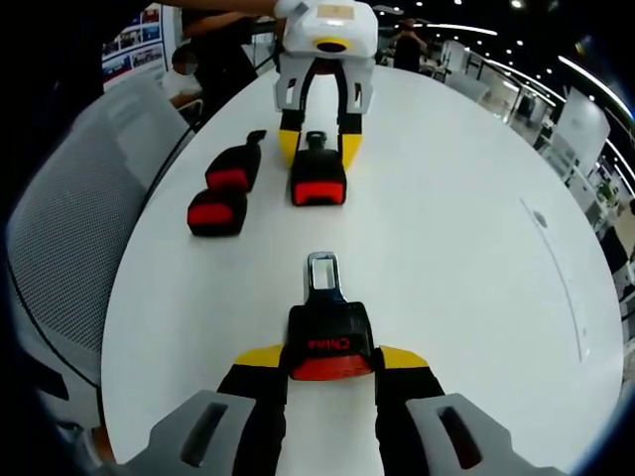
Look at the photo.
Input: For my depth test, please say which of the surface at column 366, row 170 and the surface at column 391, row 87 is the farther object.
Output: The surface at column 391, row 87 is farther.
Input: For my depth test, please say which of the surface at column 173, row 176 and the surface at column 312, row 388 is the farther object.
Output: The surface at column 173, row 176 is farther.
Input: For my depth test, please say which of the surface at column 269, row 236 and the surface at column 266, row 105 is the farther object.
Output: The surface at column 266, row 105 is farther.
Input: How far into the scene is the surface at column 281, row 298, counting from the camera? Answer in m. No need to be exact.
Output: Its depth is about 0.15 meters.
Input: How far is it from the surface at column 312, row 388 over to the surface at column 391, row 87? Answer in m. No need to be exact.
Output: It comes to 0.80 meters.
